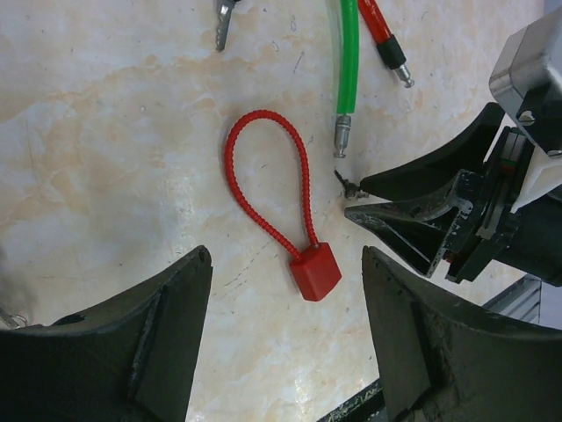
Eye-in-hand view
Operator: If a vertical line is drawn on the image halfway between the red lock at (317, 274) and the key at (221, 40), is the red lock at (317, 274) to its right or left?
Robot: right
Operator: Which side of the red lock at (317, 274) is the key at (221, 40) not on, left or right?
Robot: right
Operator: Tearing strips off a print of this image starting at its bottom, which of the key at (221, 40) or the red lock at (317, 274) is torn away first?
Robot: the red lock
